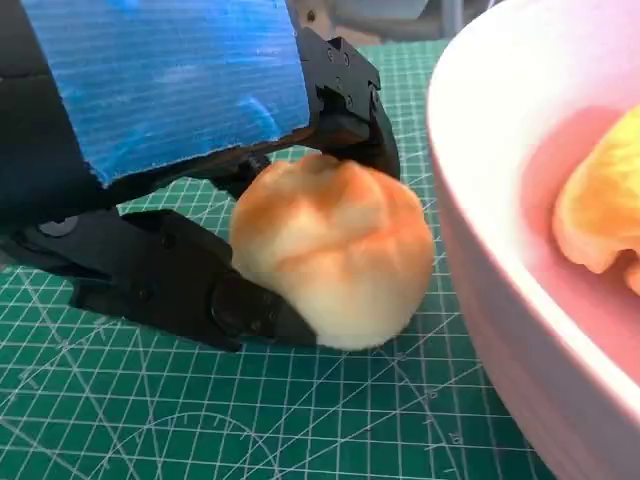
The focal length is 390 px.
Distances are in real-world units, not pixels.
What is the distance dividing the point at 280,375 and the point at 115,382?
6.5 centimetres

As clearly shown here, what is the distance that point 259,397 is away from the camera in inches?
5.60

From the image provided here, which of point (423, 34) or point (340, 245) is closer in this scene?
point (340, 245)

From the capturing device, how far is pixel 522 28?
114 millimetres

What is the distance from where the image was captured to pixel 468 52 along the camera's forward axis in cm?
10.0

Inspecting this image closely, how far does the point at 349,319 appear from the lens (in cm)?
12.7

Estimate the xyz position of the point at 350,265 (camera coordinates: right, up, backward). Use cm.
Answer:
(1.0, -0.7, -12.4)

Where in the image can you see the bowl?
[481, 260]

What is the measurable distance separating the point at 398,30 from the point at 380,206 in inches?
41.35

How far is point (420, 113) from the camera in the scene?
0.259 m

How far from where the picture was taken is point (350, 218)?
126 millimetres

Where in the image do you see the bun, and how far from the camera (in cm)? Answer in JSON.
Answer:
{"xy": [335, 262], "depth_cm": 12.3}

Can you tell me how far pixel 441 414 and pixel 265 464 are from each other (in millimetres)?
61

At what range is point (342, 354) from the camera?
5.95 inches

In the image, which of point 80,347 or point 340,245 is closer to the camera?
point 340,245

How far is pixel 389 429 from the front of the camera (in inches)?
5.15

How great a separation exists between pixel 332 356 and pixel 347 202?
0.202ft

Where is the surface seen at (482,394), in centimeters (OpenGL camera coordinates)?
(5.7, -5.3, -13.5)

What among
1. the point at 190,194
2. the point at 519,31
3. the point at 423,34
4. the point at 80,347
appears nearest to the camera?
the point at 519,31
